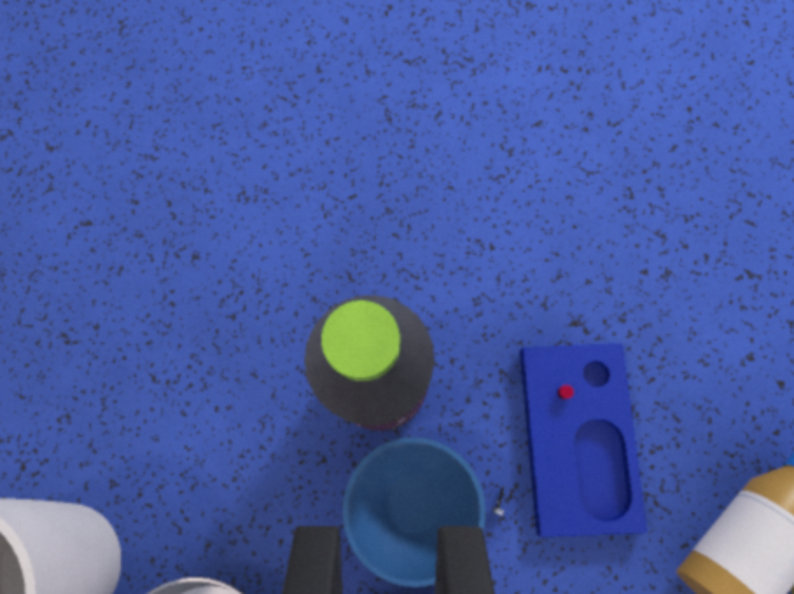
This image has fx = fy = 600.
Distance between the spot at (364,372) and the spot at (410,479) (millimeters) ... 173
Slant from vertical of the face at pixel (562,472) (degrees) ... 90
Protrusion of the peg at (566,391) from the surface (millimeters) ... 8
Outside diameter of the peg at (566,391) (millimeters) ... 8
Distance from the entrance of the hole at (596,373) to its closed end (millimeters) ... 8
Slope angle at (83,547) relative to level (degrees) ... 83
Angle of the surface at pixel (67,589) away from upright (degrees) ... 5
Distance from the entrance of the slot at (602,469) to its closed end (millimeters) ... 9
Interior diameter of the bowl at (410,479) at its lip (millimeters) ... 75
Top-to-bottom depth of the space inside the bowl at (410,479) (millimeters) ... 37
